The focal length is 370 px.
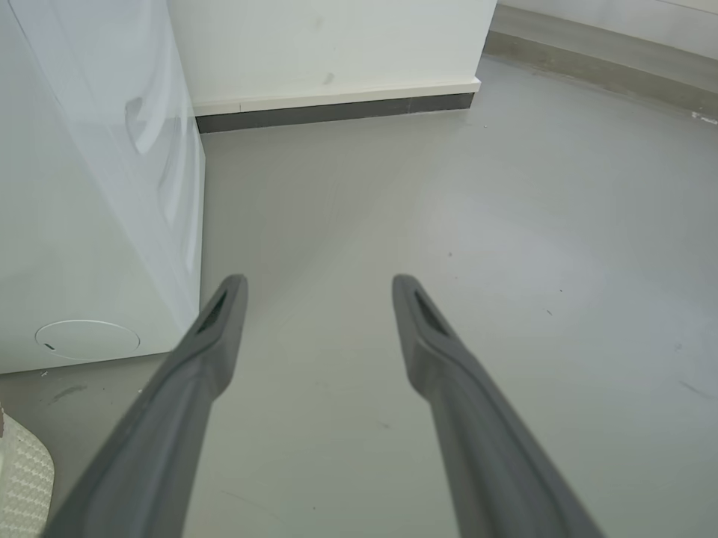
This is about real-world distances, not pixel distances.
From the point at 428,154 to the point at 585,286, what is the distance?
42.2 centimetres

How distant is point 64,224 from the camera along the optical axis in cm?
27.8

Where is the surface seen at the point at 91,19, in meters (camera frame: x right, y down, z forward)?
(-0.223, -0.210, 0.274)

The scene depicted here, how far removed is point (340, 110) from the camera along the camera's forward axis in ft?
3.003

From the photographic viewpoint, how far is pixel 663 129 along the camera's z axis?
1012 millimetres

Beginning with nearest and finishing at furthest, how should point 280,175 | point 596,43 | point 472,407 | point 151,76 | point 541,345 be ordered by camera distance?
point 472,407 < point 151,76 < point 541,345 < point 280,175 < point 596,43

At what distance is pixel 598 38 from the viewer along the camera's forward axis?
121.7cm

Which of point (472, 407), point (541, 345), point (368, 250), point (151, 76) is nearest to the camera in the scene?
point (472, 407)

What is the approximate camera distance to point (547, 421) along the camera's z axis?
519mm

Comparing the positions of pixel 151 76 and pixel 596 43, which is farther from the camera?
pixel 596 43

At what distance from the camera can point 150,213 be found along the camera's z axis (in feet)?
1.237

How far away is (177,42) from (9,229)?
639 millimetres

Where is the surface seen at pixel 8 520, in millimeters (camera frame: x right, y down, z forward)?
(-328, 239, 295)

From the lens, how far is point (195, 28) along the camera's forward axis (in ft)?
2.318

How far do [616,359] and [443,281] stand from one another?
272mm

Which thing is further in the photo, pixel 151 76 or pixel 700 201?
pixel 700 201

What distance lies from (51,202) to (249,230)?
42.7 cm

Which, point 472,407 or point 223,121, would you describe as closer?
point 472,407

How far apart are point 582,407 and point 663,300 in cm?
27.6

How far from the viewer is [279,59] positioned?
790mm

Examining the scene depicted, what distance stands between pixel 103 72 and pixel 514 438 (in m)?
0.388

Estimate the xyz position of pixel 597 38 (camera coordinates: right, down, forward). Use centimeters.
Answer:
(75.4, -73.1, 121.6)

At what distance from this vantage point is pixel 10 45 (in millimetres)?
177
